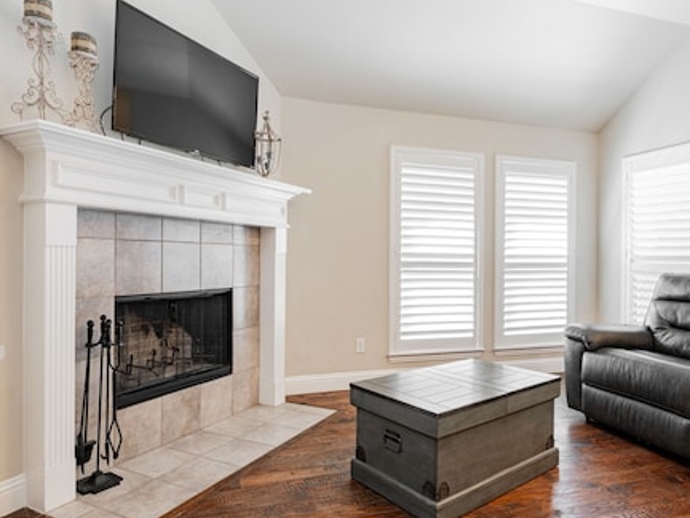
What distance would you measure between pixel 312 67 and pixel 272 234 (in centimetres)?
134

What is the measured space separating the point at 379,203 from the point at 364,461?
92.6 inches

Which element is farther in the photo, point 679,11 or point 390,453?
point 679,11

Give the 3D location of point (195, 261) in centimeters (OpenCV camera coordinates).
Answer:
(-93, 2, 312)

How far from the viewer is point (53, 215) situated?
2.18 m

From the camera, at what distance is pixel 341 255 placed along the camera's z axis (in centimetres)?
419

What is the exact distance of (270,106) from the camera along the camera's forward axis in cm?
394

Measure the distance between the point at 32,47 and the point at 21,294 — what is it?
1.08m

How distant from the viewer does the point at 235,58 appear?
11.8ft

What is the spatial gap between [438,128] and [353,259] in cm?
144

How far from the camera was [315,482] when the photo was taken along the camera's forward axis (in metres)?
2.52

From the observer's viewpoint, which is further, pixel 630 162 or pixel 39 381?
pixel 630 162

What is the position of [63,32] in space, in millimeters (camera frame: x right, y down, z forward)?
(-1349, -1083, 2420)

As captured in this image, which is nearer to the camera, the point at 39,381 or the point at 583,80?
the point at 39,381

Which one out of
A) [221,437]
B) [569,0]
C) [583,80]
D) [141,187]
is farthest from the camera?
[583,80]

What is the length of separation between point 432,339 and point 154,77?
9.91ft

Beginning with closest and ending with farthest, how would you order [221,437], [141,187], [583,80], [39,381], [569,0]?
[39,381]
[141,187]
[221,437]
[569,0]
[583,80]

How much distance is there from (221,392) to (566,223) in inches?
142

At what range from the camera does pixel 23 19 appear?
217cm

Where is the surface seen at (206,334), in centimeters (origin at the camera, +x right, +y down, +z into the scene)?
(-93, 51, 338)

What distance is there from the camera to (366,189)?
14.0ft

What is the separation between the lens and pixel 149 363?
9.74 feet

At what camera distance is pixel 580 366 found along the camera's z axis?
3420mm
